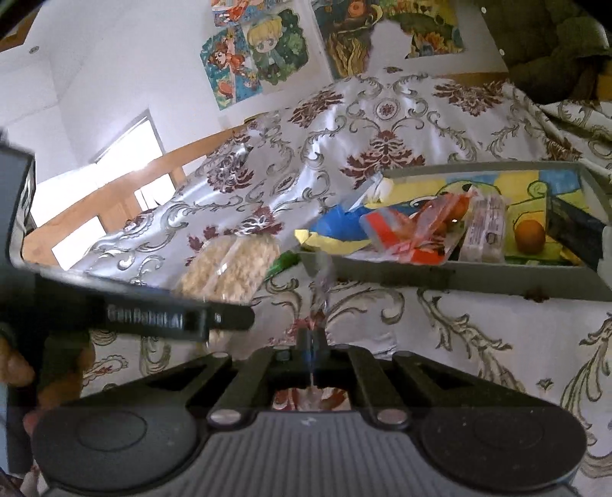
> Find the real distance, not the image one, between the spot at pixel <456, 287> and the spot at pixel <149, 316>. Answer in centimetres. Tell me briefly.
Best guess: 22.0 centimeters.
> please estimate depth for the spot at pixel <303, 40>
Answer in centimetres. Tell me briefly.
86.7 centimeters or so.
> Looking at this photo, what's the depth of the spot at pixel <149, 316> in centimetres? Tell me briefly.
That's 10.1 centimeters.
